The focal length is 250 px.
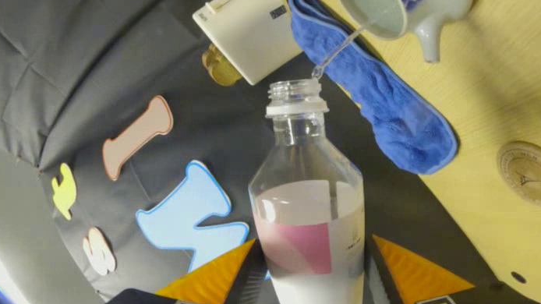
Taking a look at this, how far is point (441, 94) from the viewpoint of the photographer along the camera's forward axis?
0.751 ft

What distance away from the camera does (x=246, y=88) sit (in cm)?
59.6

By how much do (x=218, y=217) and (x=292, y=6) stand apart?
0.519m

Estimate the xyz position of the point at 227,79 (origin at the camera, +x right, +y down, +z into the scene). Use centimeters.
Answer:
(-10.6, -19.2, 55.8)

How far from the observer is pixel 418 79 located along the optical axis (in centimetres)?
25.0

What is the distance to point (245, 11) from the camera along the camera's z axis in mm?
385

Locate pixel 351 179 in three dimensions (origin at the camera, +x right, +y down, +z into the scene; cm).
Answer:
(3.7, 1.5, 10.9)

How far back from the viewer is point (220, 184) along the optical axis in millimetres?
581

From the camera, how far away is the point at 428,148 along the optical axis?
0.289 meters

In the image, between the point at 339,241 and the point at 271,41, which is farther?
the point at 271,41

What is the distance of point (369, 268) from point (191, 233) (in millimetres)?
565

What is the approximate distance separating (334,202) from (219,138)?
1.703ft

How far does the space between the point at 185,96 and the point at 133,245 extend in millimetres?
530

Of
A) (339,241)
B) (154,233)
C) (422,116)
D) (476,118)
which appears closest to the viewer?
(339,241)

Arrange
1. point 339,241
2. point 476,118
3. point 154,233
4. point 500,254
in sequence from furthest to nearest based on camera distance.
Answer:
point 154,233 → point 500,254 → point 476,118 → point 339,241

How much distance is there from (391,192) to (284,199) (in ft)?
1.528

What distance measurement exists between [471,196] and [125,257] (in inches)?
36.68

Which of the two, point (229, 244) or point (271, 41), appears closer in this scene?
point (271, 41)

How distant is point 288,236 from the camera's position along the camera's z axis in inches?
4.17

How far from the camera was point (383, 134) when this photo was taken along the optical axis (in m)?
0.366

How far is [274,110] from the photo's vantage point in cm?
11.1

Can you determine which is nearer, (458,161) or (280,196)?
(280,196)

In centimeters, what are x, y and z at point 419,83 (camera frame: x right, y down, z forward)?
(18.0, -9.5, 25.3)
